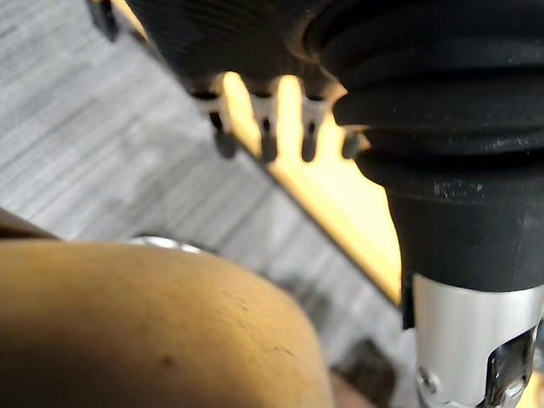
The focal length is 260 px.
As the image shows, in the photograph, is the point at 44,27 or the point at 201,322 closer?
the point at 201,322

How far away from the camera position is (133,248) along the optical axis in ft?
0.348

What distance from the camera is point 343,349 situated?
650 millimetres

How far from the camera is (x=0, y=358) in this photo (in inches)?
2.61

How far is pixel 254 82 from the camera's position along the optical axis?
10.4 cm

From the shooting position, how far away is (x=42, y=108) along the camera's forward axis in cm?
48.1

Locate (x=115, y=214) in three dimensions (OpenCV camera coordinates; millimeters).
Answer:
(-294, 20, 505)

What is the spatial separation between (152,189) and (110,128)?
0.442 feet

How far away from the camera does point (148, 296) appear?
3.53 inches

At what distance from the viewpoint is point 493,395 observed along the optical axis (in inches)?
2.79

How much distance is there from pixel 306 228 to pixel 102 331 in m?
0.594

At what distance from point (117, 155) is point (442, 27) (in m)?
0.576

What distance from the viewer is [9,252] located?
90 millimetres

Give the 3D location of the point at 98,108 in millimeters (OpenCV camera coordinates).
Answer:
(-327, -179, 514)

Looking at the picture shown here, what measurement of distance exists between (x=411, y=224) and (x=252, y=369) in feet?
0.222

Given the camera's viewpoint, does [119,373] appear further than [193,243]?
No

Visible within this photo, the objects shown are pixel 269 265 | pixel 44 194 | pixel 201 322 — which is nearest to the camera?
pixel 201 322

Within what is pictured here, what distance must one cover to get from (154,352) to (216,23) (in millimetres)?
95

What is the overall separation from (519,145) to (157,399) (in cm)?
10.4

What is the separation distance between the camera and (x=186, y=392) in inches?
2.96

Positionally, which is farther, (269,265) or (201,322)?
(269,265)

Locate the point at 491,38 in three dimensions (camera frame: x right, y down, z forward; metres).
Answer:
(0.035, -0.027, 0.042)

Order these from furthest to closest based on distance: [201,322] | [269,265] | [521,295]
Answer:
[269,265], [201,322], [521,295]
